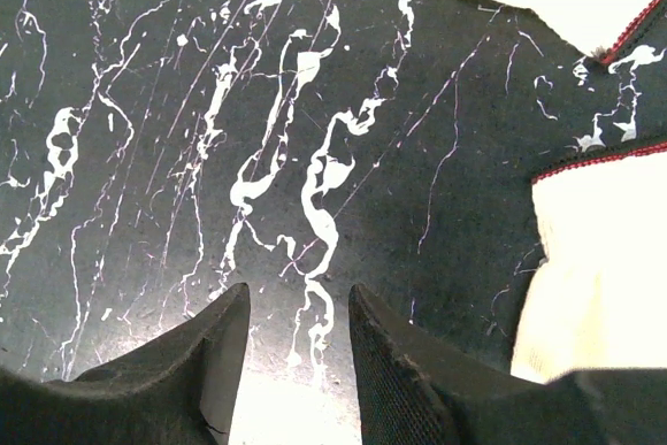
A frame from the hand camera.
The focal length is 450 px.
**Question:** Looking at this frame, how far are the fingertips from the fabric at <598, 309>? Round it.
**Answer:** 13 centimeters from the fingertips.

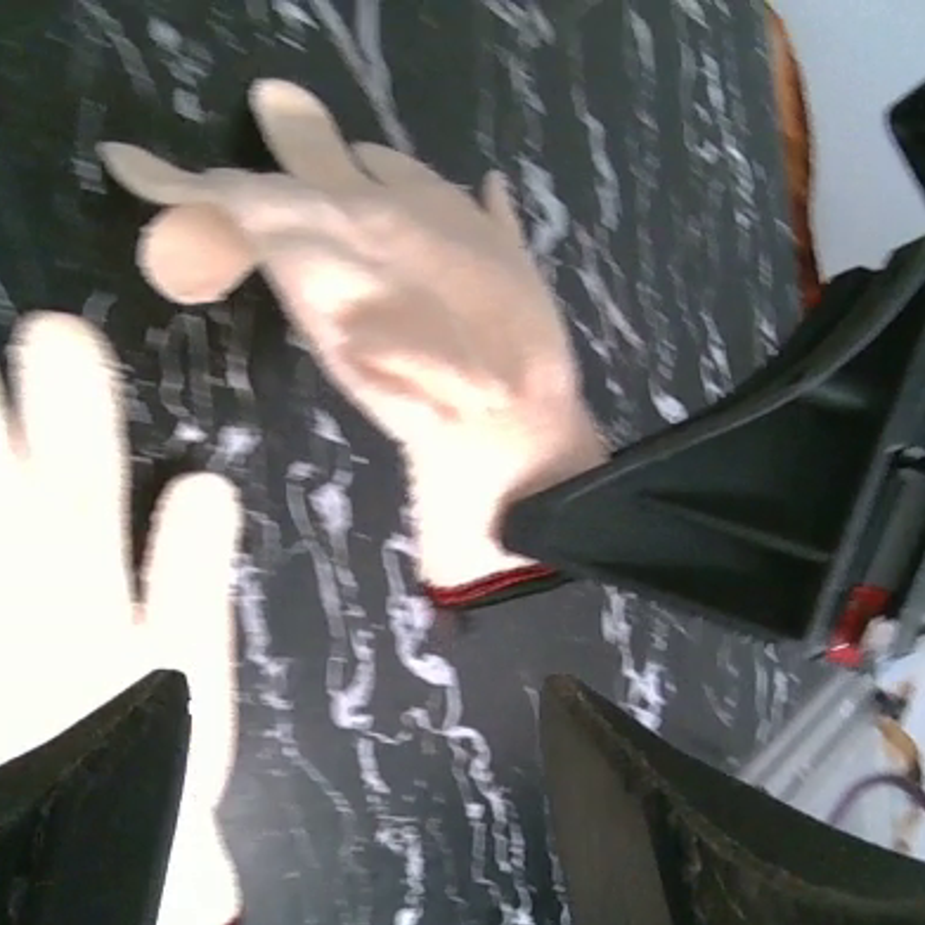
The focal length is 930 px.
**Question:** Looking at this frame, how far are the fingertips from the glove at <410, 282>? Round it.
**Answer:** 15 centimeters from the fingertips.

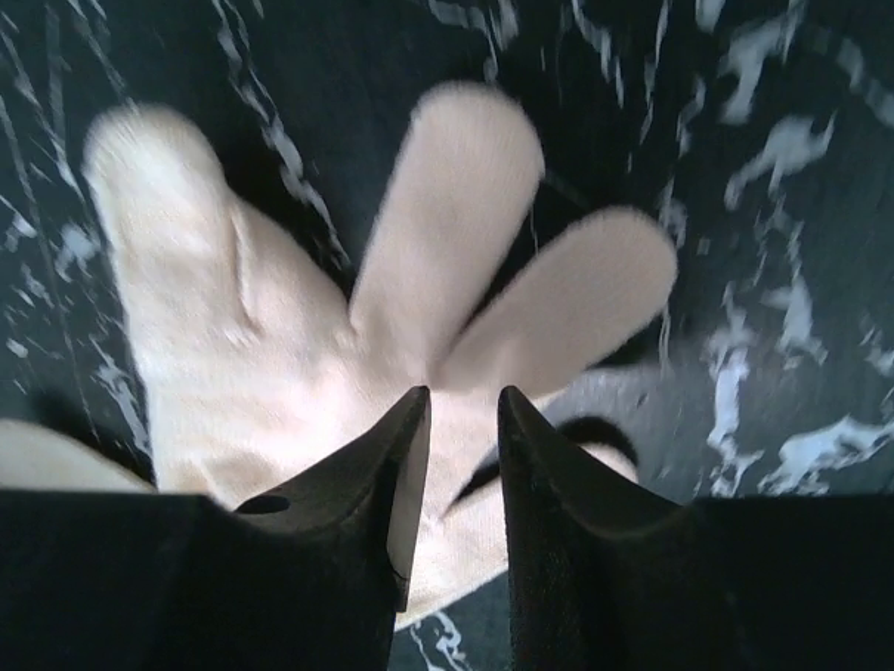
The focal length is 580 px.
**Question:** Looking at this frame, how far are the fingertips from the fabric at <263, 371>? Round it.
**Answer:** 6 centimeters from the fingertips.

